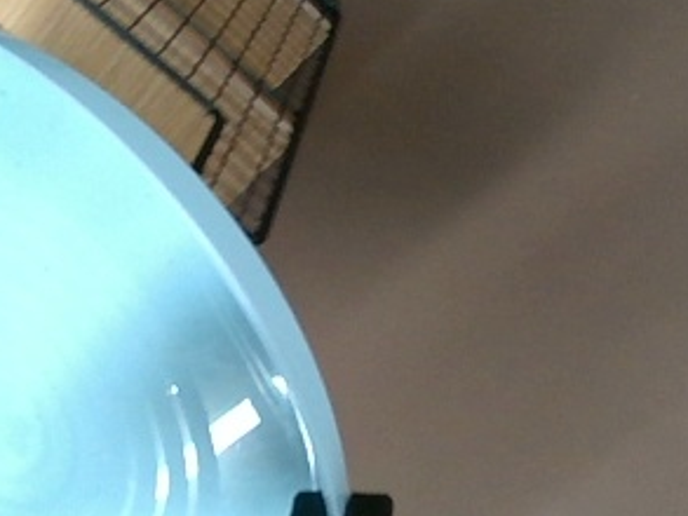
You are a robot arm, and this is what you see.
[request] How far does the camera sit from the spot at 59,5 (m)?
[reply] 0.350 metres from the camera.
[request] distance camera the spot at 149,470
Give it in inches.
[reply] Roughly 7.8 inches.
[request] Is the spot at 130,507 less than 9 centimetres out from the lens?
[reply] nope
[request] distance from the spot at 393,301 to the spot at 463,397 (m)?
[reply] It comes to 0.096 metres.
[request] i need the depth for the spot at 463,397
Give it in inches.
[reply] Somewhere near 25.3 inches.
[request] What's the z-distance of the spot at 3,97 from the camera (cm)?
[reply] The spot at 3,97 sits about 16.0 centimetres away.
